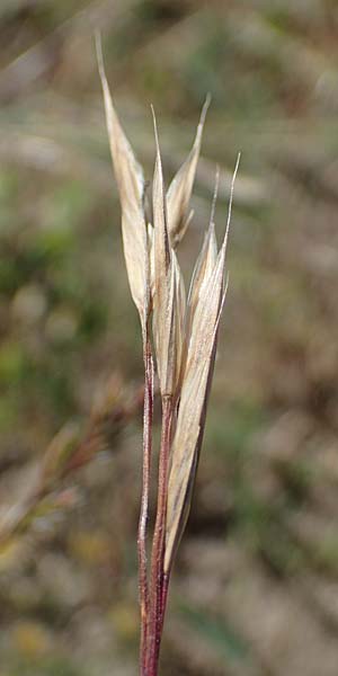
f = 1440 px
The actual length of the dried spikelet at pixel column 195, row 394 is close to 0.023 metres.
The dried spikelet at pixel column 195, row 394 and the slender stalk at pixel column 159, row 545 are 0.008 metres apart.
